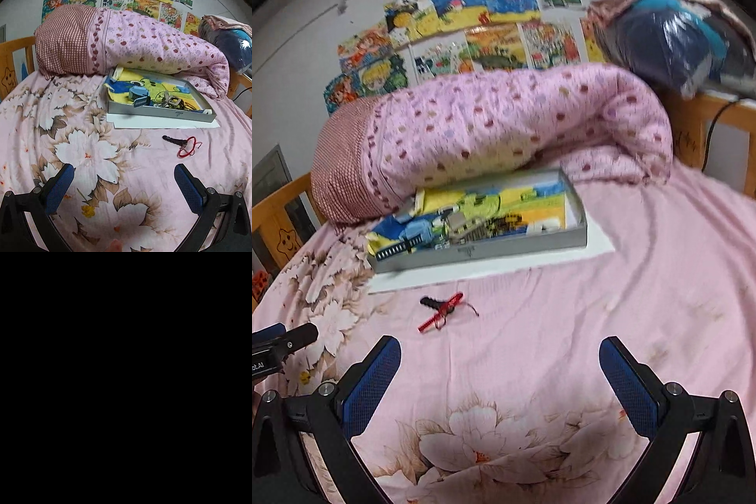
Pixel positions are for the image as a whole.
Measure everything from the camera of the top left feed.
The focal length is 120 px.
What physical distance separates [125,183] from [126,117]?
0.531ft

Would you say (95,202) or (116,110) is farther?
(116,110)

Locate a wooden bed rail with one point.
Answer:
[0, 58]

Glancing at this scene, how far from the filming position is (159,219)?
4.89 inches

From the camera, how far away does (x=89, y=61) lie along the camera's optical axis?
362 millimetres

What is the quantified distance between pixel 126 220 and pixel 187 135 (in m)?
0.23

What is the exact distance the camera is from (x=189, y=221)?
0.392 ft

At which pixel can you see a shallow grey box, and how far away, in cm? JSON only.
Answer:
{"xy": [160, 113], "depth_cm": 29.4}

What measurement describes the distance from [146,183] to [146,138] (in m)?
0.10

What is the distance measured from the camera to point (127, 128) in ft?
0.83

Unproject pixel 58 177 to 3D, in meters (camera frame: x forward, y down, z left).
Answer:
(0.077, 0.041, 0.053)

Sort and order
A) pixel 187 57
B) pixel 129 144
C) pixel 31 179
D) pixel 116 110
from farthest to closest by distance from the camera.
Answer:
pixel 187 57 > pixel 116 110 > pixel 129 144 > pixel 31 179

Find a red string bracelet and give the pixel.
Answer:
[187, 147]

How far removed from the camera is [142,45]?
13.33 inches

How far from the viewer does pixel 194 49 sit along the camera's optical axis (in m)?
0.34

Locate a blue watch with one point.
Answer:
[138,96]

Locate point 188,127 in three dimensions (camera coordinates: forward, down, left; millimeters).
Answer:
(292, 3, -170)

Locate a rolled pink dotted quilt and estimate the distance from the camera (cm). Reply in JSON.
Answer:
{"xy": [131, 40], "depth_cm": 33.4}

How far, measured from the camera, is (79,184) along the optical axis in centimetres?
14.9

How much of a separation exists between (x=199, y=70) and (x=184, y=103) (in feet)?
0.92

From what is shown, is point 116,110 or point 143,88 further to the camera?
point 143,88

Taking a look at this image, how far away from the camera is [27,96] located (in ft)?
0.82
